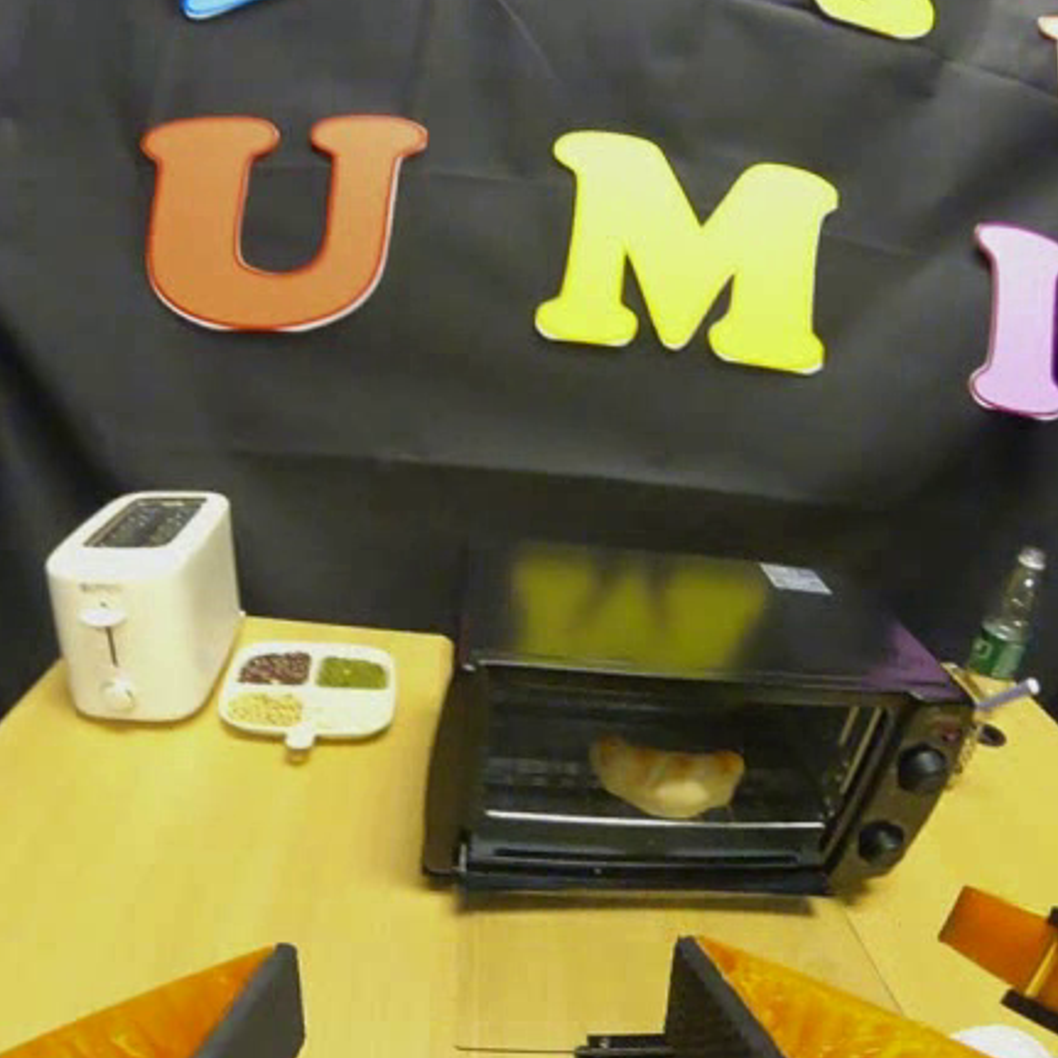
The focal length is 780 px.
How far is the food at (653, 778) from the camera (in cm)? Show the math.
True span ≈ 9.1 cm
Opposite edges: (595, 771), (734, 789)
Span in the image = √((734 - 595)² + (789 - 771)²) = 140 px
Depth = focal length × true span / span in the image = 780 × 9.1 / 140 = 50.7 cm
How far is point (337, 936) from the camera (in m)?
0.437
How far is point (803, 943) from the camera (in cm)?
45.5
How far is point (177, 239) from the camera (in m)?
0.682
